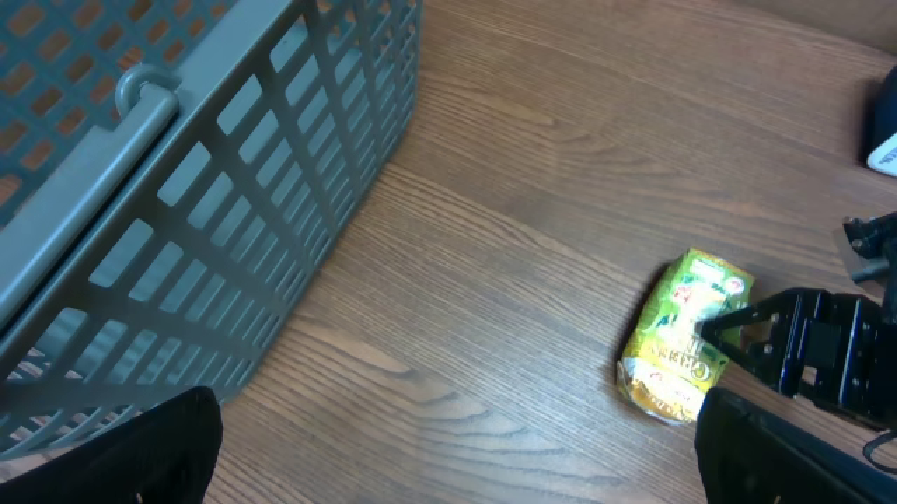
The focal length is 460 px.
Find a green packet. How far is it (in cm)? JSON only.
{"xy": [670, 366], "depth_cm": 33.9}
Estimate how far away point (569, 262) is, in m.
0.408
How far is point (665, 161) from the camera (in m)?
0.445
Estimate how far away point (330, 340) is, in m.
0.382
